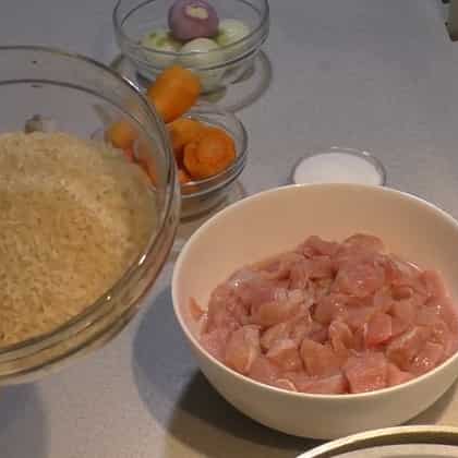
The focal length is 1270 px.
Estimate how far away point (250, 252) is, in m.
0.999
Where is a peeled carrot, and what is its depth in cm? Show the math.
Pixel: (164, 100)
Edges: (111, 143), (195, 75)
Size in pixels = sqrt((195 - 111)^2 + (143 - 75)^2) = 108 px
Real size ≈ 9.2 cm
Depth = focal length * real size / size in pixels = 1270 * 9.2 / 108 = 108.2 cm
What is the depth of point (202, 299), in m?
0.970
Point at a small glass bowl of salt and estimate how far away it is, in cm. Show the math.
Pixel: (339, 168)
Edges: (293, 167), (385, 170)
Size in pixels = sqrt((385 - 293)^2 + (170 - 167)^2) = 92 px
Real size ≈ 7.9 cm
Depth = focal length * real size / size in pixels = 1270 * 7.9 / 92 = 109.1 cm
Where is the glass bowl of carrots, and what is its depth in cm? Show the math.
Pixel: (190, 140)
Edges: (153, 83), (226, 195)
Size in pixels = sqrt((226 - 153)^2 + (195 - 83)^2) = 134 px
Real size ≈ 11.2 cm
Depth = focal length * real size / size in pixels = 1270 * 11.2 / 134 = 106.1 cm
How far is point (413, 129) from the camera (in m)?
1.149
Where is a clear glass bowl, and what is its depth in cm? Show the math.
Pixel: (221, 180)
Edges: (202, 214), (228, 112)
Size in pixels = sqrt((228 - 202)^2 + (214 - 112)^2) = 105 px
Real size ≈ 8.8 cm
Depth = focal length * real size / size in pixels = 1270 * 8.8 / 105 = 106.4 cm
